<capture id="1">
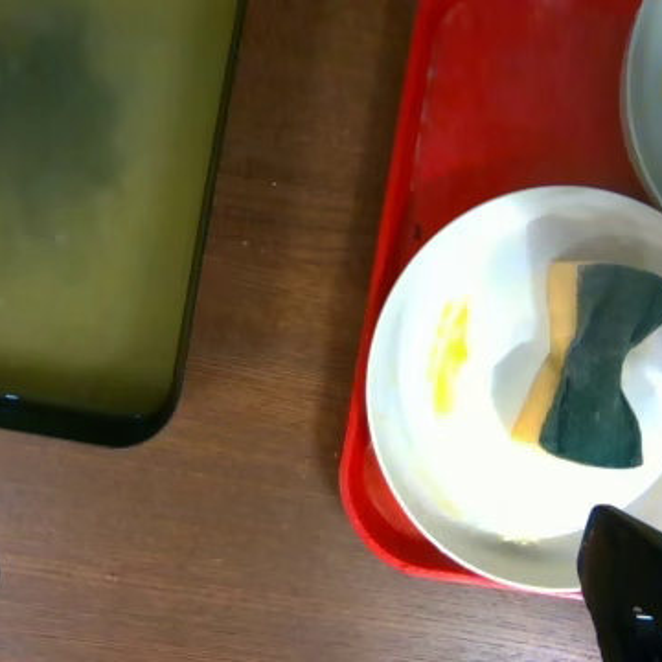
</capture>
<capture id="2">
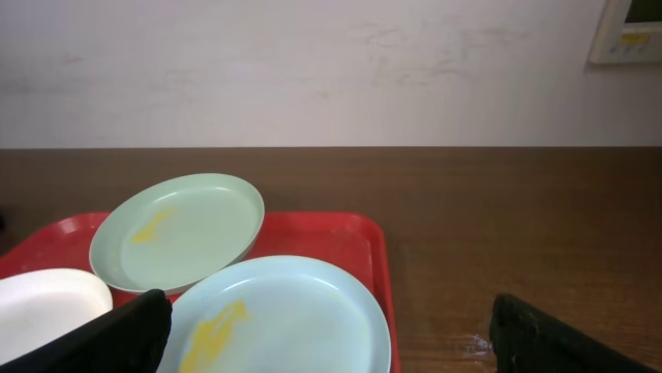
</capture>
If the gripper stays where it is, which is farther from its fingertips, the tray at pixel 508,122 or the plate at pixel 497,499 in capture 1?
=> tray
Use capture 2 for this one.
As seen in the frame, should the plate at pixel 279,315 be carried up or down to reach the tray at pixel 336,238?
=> up
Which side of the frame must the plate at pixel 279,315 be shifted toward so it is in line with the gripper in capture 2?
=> right
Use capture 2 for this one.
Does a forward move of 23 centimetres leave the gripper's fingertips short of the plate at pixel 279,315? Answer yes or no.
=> no
